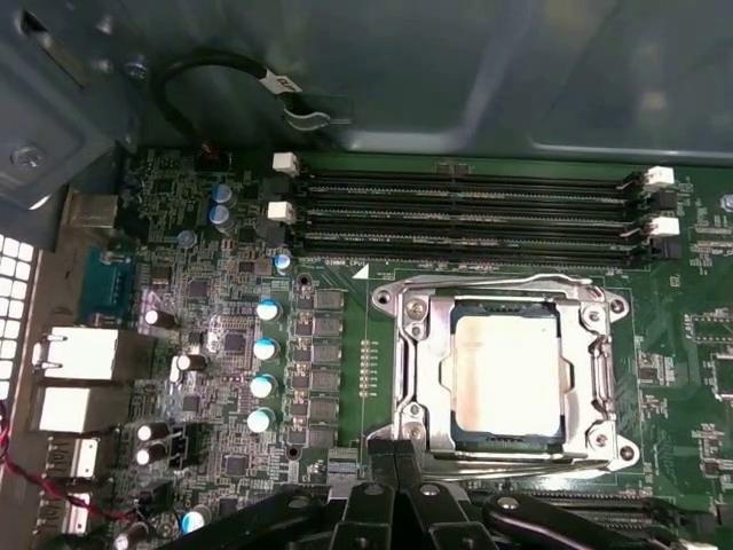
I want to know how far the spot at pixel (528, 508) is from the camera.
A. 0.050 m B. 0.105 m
B
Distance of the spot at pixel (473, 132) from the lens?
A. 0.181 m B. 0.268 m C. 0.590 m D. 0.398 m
A
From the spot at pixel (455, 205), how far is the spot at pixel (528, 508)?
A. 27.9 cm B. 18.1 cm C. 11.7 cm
C
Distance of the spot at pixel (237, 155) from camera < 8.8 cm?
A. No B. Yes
A
